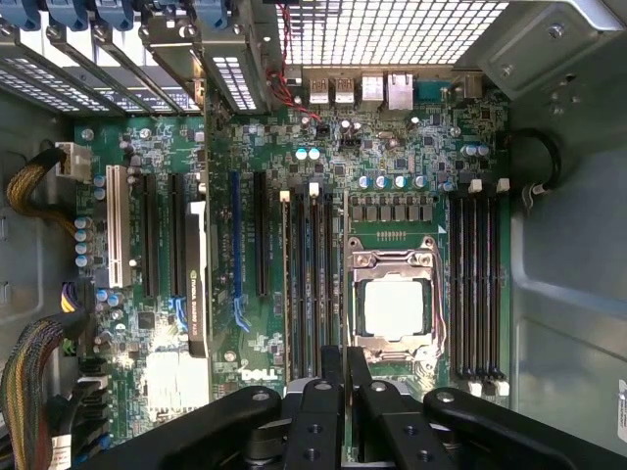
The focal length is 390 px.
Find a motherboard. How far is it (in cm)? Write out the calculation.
Position in the image: (247, 244)
Edges: (93, 280), (509, 238)
Size in the image = sqrt((509 - 93)**2 + (280 - 238)**2) = 418 px
True size ~ 31.0 cm
Depth = focal length * true size / size in the image = 390 * 31.0 / 418 = 28.9 cm
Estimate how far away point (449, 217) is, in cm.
28.9
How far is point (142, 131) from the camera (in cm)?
28.0
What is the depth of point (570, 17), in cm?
15.9
